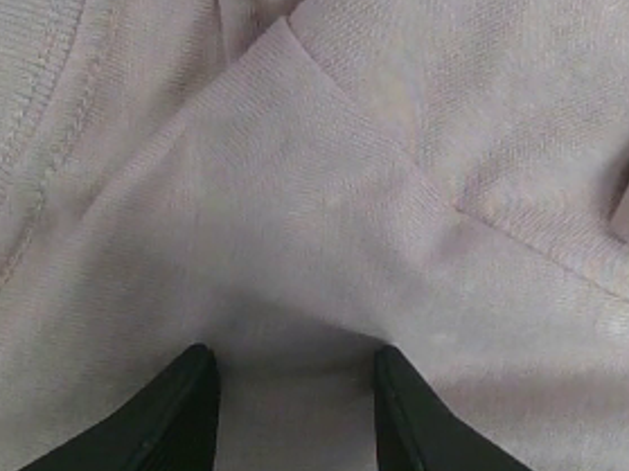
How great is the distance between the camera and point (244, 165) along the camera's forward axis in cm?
13.9

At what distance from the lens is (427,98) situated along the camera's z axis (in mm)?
140

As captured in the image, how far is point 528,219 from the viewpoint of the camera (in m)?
0.148

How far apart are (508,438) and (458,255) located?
0.039m

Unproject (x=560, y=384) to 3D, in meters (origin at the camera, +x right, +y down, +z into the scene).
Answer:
(0.044, 0.027, 0.158)

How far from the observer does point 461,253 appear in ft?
0.483

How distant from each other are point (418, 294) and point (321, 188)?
0.025 metres

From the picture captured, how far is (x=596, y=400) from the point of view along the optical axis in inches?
6.28

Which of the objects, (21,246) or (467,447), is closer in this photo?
(467,447)

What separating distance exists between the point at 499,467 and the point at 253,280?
6.4 cm

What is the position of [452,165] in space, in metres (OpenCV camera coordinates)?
(0.022, -0.011, 0.144)

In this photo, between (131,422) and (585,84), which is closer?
(131,422)

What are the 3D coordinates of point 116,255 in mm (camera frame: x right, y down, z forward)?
(-32, 3, 143)

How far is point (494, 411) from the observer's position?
15.9cm

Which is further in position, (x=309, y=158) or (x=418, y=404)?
(x=309, y=158)

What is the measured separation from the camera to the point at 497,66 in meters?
0.140

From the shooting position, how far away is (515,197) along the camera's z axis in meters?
0.147

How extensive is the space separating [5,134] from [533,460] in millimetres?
109

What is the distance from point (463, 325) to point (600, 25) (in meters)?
0.054

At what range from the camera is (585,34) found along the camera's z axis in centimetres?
14.0
